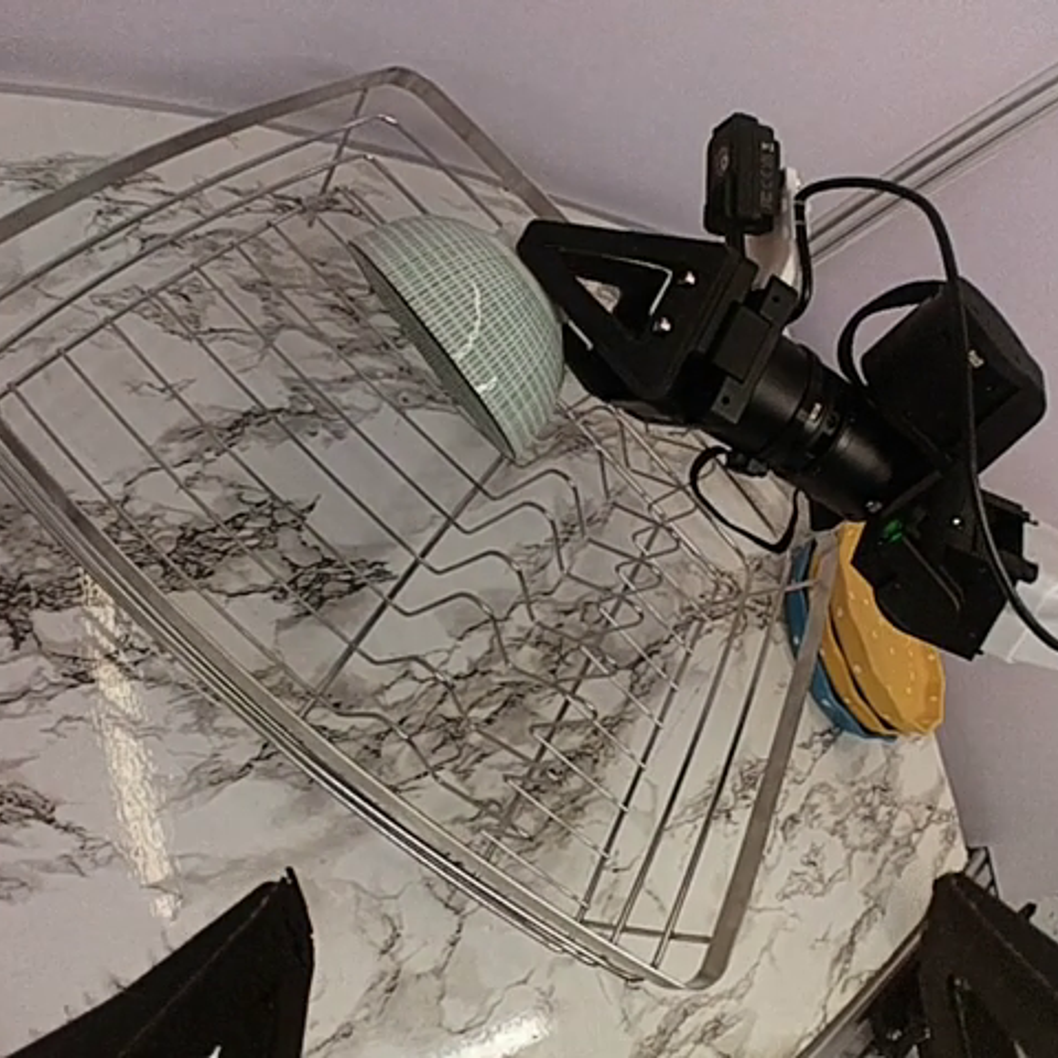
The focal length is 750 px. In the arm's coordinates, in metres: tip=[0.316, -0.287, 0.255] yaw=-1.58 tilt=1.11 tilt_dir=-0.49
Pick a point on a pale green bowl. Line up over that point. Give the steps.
Pale green bowl: pixel (472, 309)
Where the gripper would land: (212, 885)
Gap right in the image ≈ 0.013 m
Gap up in the image ≈ 0.187 m
Image right, in the arm's axes = (cos(yaw), sin(yaw)) = (cos(-1.58), sin(-1.58)) = (-0.009, -1.000)
Image up, in the arm's axes = (-sin(yaw), cos(yaw)) = (1.000, -0.009)
Move = gap right × image right + gap up × image up = 0.013 × (-0.009, -1.000) + 0.187 × (1.000, -0.009) = (0.187, -0.015) m
Target = tip + move = (0.316, -0.287) + (0.187, -0.015) = (0.503, -0.302) m
Length of the move = √(0.187² + (-0.015)²) = 0.188 m
Lined up to begin with (within 0.02 m)? 0.188 ≥ 0.02, so no
